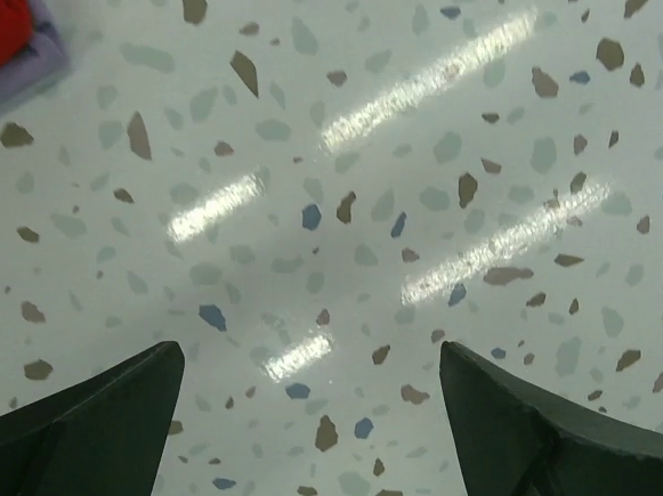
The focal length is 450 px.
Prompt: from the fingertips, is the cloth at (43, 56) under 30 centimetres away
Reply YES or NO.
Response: YES

